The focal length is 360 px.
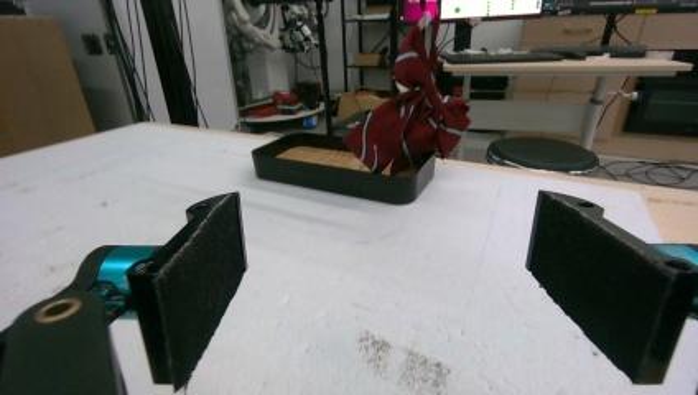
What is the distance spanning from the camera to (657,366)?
0.067m

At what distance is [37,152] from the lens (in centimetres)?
55.6

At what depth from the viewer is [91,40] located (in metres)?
1.927

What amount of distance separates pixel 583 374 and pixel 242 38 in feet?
10.005

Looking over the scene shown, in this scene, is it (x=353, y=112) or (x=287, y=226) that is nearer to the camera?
(x=287, y=226)

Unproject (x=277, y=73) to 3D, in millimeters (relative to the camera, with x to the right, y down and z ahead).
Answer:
(-632, -1101, 3176)

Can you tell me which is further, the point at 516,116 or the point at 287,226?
the point at 516,116

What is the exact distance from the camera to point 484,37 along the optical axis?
8.546 ft

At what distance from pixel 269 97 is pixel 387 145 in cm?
299.3

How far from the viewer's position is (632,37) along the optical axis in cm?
205.8

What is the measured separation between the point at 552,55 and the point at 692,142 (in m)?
1.357

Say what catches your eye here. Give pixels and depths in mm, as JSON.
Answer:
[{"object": "tray", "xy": [330, 178], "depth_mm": 369}]

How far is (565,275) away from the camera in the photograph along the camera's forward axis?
0.292 feet

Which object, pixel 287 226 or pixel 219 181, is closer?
pixel 287 226

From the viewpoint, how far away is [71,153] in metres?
0.538

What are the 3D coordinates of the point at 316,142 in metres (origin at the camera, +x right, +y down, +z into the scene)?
(-0.042, -0.073, 0.475)

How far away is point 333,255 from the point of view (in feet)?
0.906

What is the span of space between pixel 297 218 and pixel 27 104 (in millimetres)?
1921
